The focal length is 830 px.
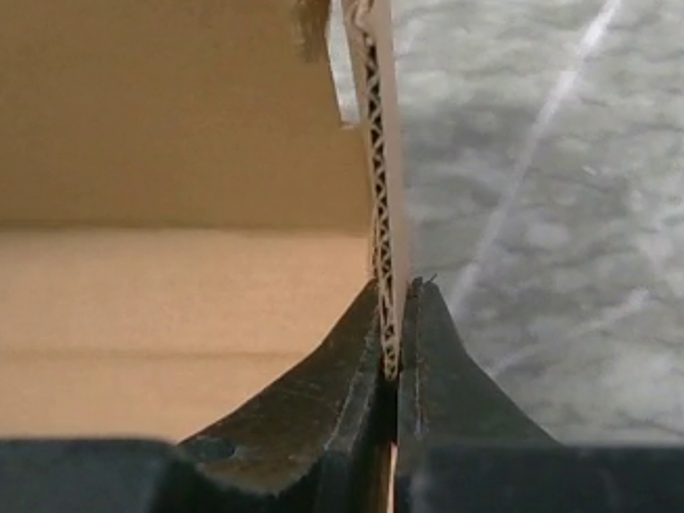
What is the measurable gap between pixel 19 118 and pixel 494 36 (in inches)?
4.35

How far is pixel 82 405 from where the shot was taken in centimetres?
19.6

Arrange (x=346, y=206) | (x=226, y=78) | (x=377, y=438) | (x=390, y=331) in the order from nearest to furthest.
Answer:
(x=377, y=438), (x=390, y=331), (x=226, y=78), (x=346, y=206)

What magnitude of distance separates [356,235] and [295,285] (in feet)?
0.060

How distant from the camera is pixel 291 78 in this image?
0.146 meters

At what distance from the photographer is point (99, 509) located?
0.112 ft

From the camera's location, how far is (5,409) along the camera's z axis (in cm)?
19.9

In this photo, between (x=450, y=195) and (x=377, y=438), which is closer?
(x=377, y=438)

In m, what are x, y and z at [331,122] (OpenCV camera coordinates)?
(-0.002, -0.026, 0.159)

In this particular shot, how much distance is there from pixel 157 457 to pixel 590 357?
167mm

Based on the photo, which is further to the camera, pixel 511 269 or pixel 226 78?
pixel 511 269

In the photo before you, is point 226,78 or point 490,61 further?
point 490,61

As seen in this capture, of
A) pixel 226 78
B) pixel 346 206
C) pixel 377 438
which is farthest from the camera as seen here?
pixel 346 206

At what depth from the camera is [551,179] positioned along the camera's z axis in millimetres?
195

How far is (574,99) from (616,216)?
0.031 meters

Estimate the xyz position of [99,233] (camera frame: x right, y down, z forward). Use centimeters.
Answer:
(-5.7, -0.6, 20.1)

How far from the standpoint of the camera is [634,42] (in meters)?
0.196

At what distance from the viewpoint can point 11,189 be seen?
0.189 metres

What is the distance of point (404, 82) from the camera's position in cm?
20.3

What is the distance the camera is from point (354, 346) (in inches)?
4.37

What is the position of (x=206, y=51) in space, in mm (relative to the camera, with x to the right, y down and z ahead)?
(-23, -35, 141)

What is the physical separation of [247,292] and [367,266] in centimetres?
2.8

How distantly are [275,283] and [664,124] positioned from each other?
10.1 cm
